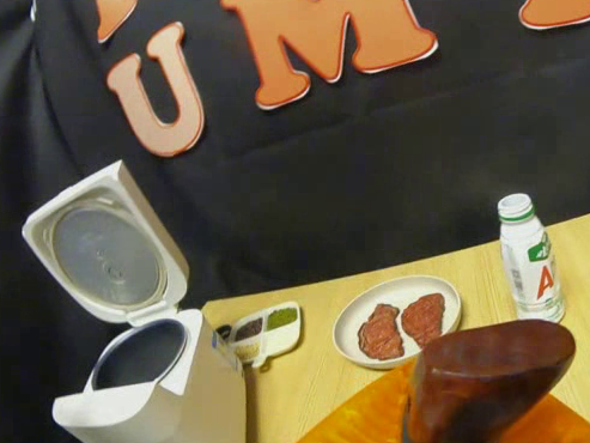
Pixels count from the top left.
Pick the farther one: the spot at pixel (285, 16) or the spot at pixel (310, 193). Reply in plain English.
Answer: The spot at pixel (310, 193).
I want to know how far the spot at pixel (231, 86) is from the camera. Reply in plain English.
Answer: 75.7 cm from the camera.
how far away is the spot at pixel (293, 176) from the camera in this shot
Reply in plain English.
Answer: The spot at pixel (293, 176) sits about 82.1 cm away.
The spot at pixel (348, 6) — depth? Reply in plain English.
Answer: 58.8 cm.
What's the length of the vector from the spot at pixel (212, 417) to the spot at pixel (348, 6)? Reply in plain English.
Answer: My estimate is 74.9 cm.
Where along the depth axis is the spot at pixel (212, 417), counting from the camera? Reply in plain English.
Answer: That's 42.8 cm.
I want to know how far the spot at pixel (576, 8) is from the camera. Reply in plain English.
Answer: About 44.3 cm from the camera.
